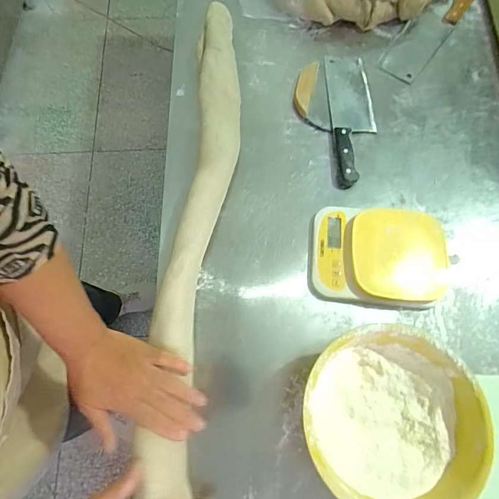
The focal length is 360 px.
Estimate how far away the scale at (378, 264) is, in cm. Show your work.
Opposite edges: (308, 259), (449, 259)
Actual size ~ 21.4 cm
Size in the image = 449 - 308 = 141 px
Distance = focal length * actual size / size in the image = 360 * 21.4 / 141 = 54.6 cm
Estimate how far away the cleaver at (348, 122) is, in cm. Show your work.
Opposite edges: (339, 57), (352, 186)
Actual size ~ 23.5 cm
Size in the image = sqrt((352 - 339)**2 + (186 - 57)**2) = 130 px
Distance = focal length * actual size / size in the image = 360 * 23.5 / 130 = 65.1 cm
